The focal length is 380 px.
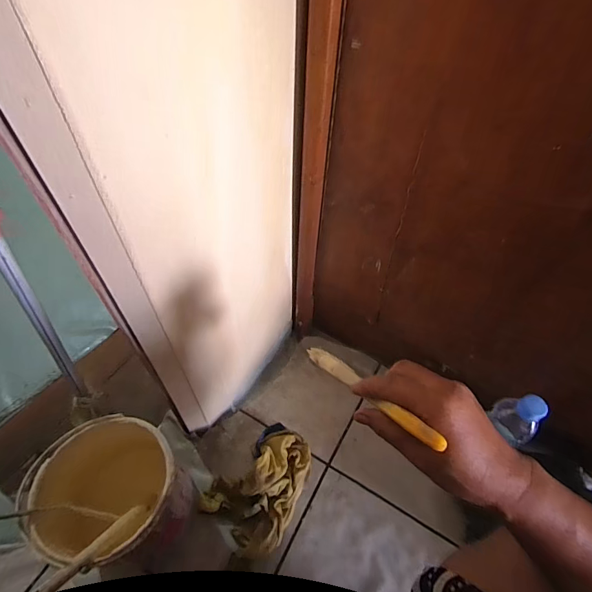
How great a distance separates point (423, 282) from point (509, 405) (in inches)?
9.08

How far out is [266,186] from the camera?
1.625 ft

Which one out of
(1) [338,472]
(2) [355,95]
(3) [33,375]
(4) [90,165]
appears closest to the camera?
(4) [90,165]

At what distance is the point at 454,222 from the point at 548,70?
0.589 ft

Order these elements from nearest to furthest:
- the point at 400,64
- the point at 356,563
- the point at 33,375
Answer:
the point at 400,64
the point at 356,563
the point at 33,375

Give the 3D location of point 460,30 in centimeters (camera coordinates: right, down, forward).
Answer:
(14.7, -23.8, 34.0)

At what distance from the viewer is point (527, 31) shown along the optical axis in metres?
0.31

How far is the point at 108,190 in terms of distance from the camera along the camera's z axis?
286 mm

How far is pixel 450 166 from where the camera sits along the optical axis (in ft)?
1.40

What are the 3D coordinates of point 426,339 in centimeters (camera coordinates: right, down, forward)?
(22.7, 7.6, 65.9)

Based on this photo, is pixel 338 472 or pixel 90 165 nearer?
pixel 90 165

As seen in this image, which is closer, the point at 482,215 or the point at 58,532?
the point at 482,215

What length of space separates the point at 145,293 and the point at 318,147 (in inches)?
11.37

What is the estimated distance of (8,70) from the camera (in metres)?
0.21

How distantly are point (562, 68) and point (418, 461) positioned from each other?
0.34m

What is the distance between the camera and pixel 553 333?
491 mm

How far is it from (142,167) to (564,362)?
22.01 inches

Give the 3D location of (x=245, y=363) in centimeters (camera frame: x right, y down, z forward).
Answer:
(-9.8, 13.1, 73.6)

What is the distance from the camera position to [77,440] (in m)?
0.63

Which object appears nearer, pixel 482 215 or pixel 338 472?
pixel 482 215

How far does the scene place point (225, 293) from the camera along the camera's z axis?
524 mm

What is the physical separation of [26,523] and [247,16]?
62.2cm

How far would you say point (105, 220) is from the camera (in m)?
0.30
